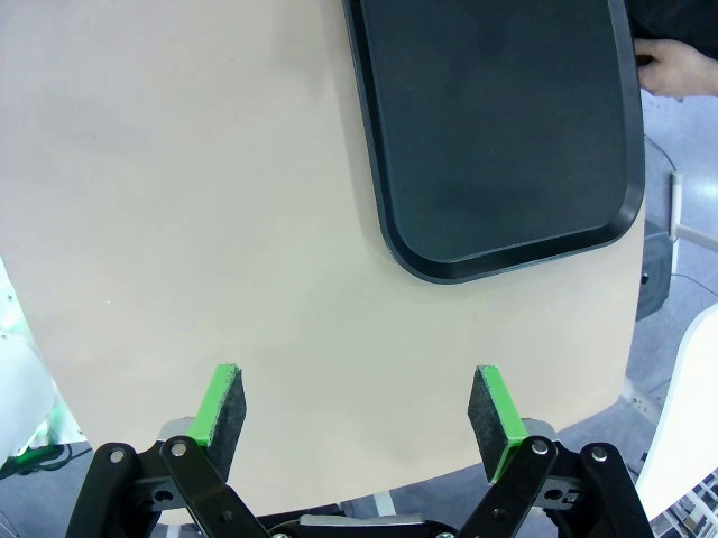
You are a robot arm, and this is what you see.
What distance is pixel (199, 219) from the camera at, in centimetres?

27.3 centimetres

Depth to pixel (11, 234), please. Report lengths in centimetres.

24.3 centimetres

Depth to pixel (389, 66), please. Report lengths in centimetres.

25.7 centimetres

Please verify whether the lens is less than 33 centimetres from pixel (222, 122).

yes

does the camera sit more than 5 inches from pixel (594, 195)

yes

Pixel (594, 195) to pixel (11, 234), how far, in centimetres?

50.8 centimetres

